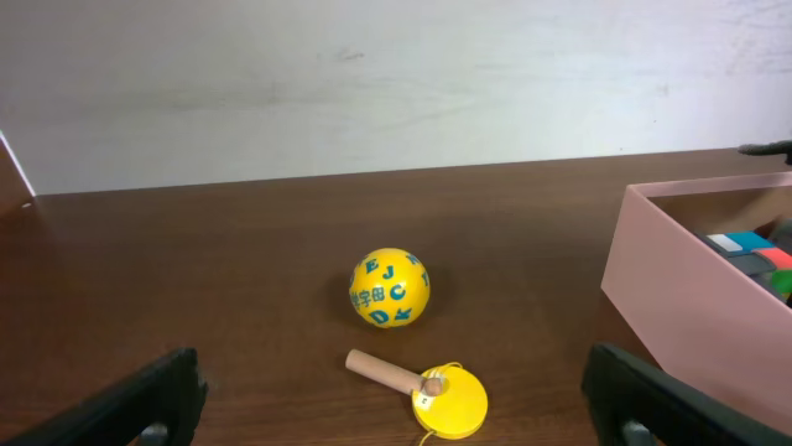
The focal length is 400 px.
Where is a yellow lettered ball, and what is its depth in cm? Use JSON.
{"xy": [389, 285], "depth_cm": 30.2}
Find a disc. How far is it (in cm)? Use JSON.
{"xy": [452, 413], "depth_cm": 25.6}
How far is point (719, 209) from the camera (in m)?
0.326
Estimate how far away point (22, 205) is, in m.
0.598
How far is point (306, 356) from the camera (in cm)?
31.6
